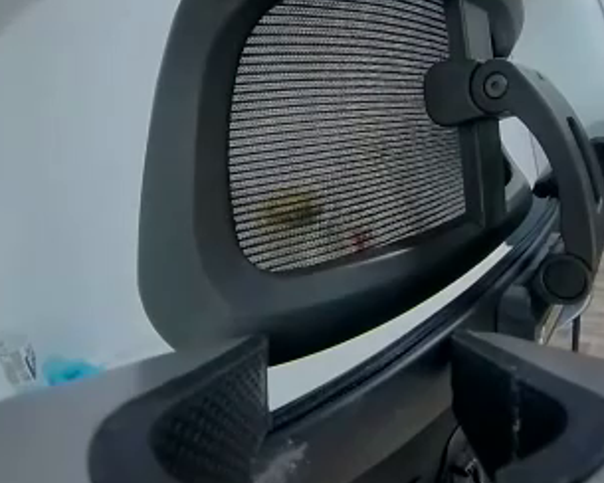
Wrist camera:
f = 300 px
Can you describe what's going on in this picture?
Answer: A piece of furniture with a dark plastic frame and a mesh panel fills most of the view, with a curved arm joined to it on the right. Two dark, textured gripper fingers reach in from the bottom edge. A pale wall is behind it, and something bright blue sits at the lower left.
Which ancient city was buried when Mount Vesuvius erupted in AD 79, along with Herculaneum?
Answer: Pompeii
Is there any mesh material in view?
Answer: Yes, there is.
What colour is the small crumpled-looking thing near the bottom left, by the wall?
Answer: It is bright blue.
At what distance from the camera does the surface at 454,204 appear? In m, please. Digits only.
Answer: 0.118
Please determine whether the surface at 416,129 is closer to the camera than the surface at 96,321.
Answer: yes
Work out whether the surface at 571,72 or the surface at 197,52 is the more distant one.
Answer: surface at 571,72
The chair located at 355,137 — depth? In m, please. Digits only.
Answer: 0.108
